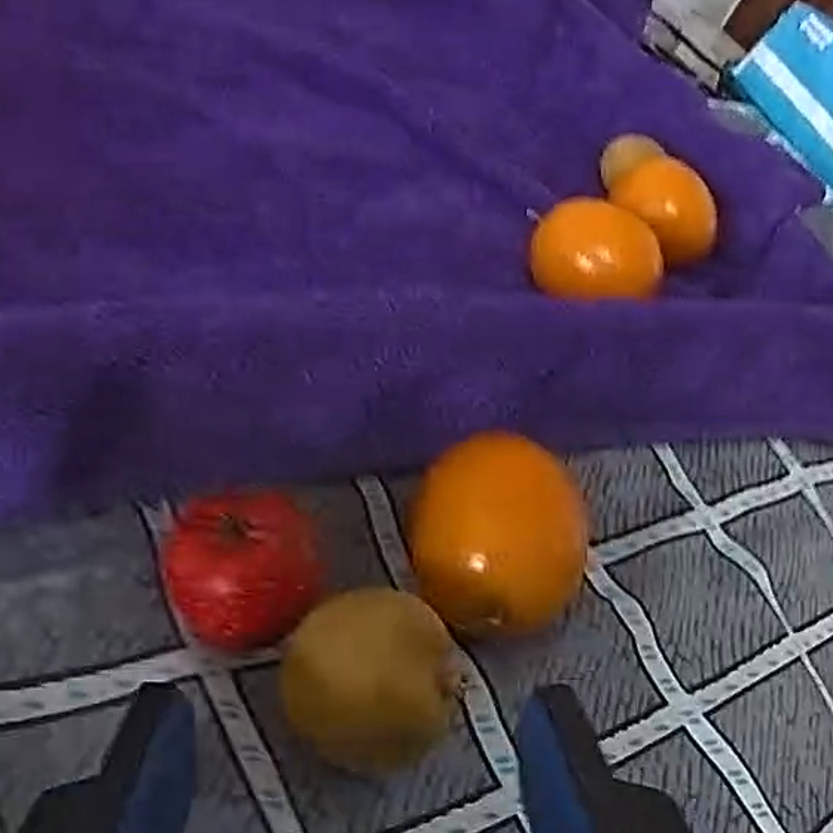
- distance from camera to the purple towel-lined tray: 128mm.
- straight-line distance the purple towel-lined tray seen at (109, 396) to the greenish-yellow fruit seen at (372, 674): 54mm.
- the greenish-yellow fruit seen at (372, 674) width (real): 27mm.
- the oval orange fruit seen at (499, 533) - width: 31mm.
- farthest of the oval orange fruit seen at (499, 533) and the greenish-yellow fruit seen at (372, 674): The oval orange fruit.
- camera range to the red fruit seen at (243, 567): 131mm.
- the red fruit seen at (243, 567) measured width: 24mm.
